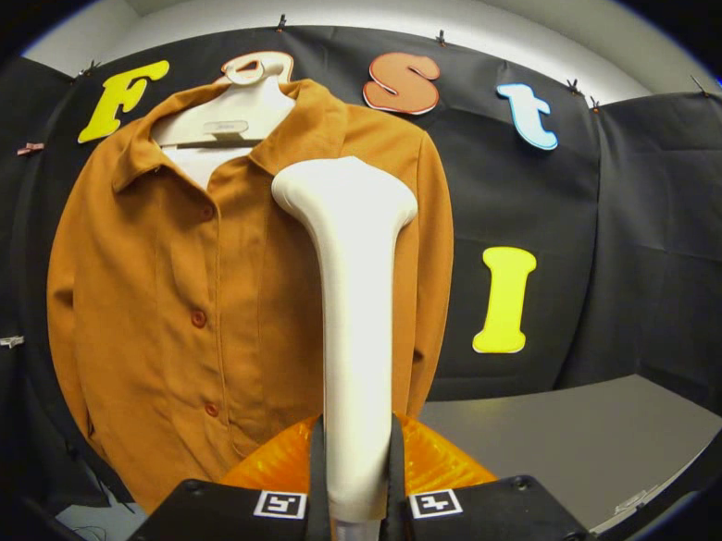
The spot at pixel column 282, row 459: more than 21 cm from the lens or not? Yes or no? No.
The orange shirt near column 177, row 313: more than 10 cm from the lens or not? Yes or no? Yes.
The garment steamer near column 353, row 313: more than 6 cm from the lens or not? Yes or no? Yes.
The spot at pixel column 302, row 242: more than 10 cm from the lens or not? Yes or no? Yes.
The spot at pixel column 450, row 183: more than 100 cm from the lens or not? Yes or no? No.
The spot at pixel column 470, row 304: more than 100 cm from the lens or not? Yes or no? No.
